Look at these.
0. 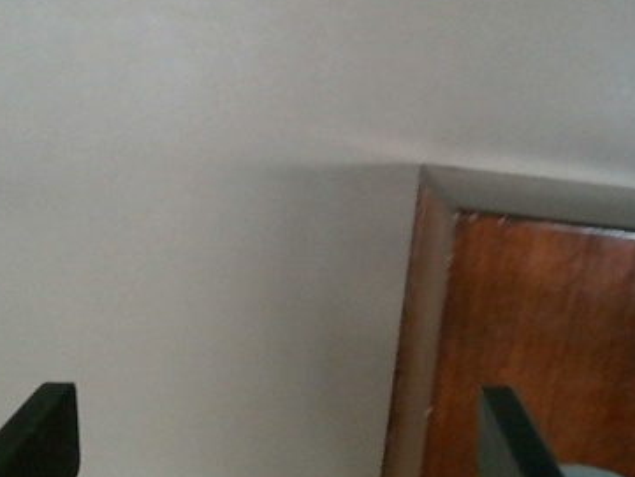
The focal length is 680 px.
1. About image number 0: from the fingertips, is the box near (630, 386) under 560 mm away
Yes.
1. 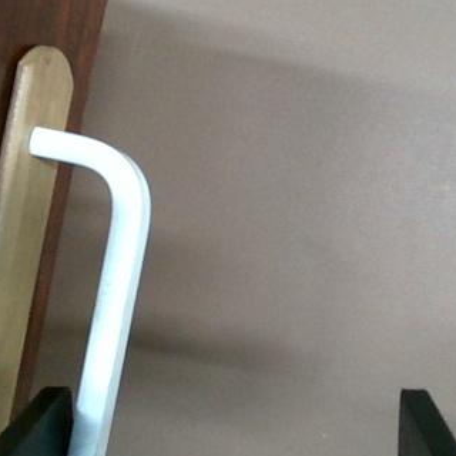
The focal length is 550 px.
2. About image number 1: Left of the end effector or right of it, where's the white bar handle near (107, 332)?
Left.
